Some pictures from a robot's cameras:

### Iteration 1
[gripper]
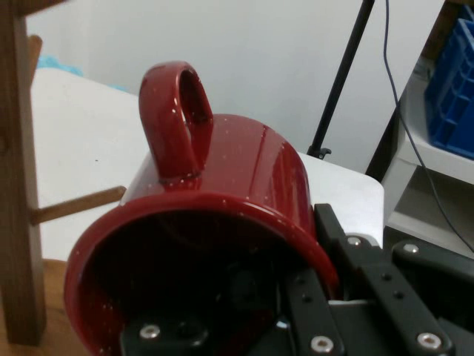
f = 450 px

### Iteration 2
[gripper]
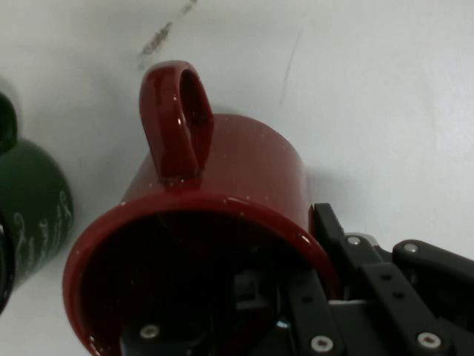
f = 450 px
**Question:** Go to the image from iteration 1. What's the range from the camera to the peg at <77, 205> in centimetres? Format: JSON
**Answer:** {"estimate_cm": 27.8}

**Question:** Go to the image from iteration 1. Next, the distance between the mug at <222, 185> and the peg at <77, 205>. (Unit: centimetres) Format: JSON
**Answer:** {"estimate_cm": 17.4}

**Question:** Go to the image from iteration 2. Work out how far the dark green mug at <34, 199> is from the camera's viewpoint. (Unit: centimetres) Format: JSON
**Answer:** {"estimate_cm": 20.8}

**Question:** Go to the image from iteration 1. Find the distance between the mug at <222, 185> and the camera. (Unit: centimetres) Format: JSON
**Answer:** {"estimate_cm": 13.3}

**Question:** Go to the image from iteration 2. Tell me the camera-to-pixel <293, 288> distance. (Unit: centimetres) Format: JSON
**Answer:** {"estimate_cm": 11.8}

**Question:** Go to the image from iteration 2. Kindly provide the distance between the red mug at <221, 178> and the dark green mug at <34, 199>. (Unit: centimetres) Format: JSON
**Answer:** {"estimate_cm": 11.3}

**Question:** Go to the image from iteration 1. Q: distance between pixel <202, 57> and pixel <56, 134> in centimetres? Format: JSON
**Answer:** {"estimate_cm": 53.9}

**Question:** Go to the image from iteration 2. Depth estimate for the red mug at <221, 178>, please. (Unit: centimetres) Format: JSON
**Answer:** {"estimate_cm": 13.8}

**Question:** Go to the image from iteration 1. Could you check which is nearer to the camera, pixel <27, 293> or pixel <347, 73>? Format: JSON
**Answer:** {"estimate": "pixel <27, 293>"}

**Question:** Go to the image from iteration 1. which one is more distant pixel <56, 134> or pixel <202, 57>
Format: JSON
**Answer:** {"estimate": "pixel <202, 57>"}

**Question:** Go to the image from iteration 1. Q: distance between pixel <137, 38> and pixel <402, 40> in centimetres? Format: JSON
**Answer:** {"estimate_cm": 59.9}

